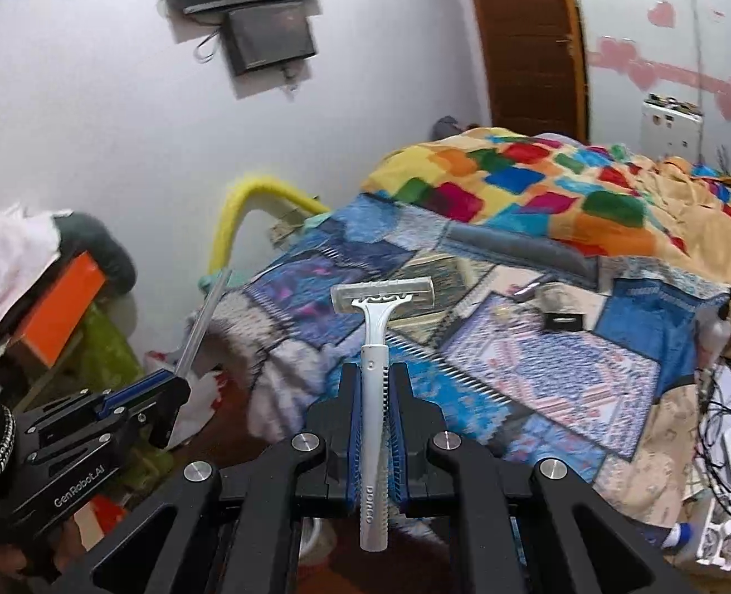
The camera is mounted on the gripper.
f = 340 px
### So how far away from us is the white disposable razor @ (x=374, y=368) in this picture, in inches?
4.9

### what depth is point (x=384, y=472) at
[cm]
11.2

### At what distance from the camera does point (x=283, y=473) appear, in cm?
6.7

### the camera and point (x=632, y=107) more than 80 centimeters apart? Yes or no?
yes

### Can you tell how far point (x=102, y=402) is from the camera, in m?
0.157

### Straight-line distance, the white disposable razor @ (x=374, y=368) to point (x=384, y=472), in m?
0.039

